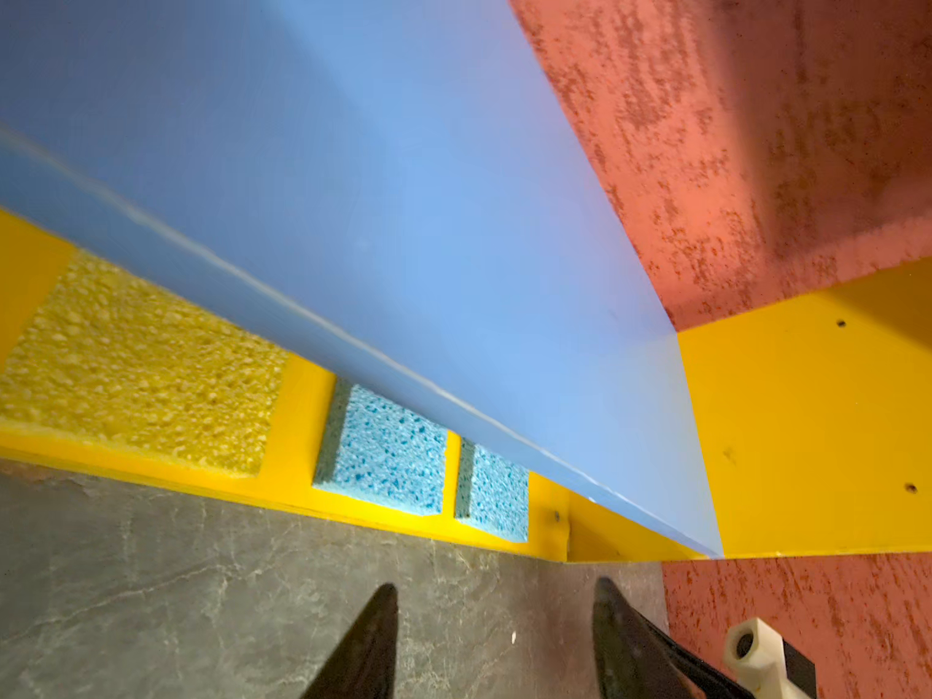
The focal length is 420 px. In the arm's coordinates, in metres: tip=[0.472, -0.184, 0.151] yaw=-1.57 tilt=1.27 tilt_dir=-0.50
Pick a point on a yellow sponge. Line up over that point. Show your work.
Yellow sponge: at (134, 363)
Spot straight below the gripper: (199, 609)
Gap right in the image: about -0.056 m
Gap up in the image: about 0.066 m
Image right, in the arm's axes = (cos(yaw), sin(yaw)) = (cos(-1.57), sin(-1.57)) = (0.001, -1.000)
Image up, in the arm's axes = (-sin(yaw), cos(yaw)) = (1.000, 0.001)
Move = gap right * image right + gap up * image up = -0.056 * (0.001, -1.000) + 0.066 * (1.000, 0.001) = (0.066, 0.056) m
New position = tip + move = (0.472, -0.184) + (0.066, 0.056) = (0.538, -0.128) m
Length of the move = sqrt(0.066^2 + 0.056^2) = 0.087 m
Lined up to begin with (within 0.02 m)? 0.087 >= 0.02, so no
